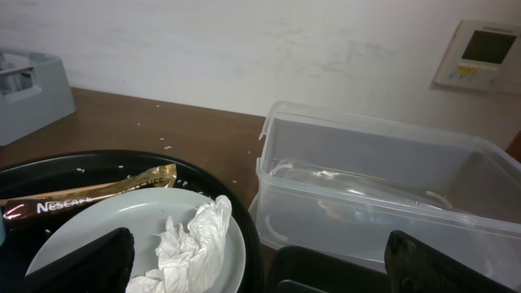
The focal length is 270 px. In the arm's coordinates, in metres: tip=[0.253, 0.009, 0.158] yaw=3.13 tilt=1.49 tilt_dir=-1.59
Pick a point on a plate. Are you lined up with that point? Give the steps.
Plate: at (138, 210)
Where the gripper would land, going straight down: below the picture
Offset right in the picture ≈ -0.118 m
Offset up in the picture ≈ 0.159 m
Picture right, in the arm's axes = (cos(yaw), sin(yaw)) = (cos(3.13), sin(3.13)) = (-1.000, 0.012)
Picture up, in the arm's axes = (-sin(yaw), cos(yaw)) = (-0.012, -1.000)
Move = offset right × picture right + offset up × picture up = -0.118 × (-1.000, 0.012) + 0.159 × (-0.012, -1.000) = (0.116, -0.160) m
Goal = tip + move = (0.253, 0.009) + (0.116, -0.160) = (0.369, -0.151) m
Length of the move = √(0.116² + (-0.160)²) = 0.198 m
Lined up (within 0.02 m)? 0.198 ≥ 0.02, so no
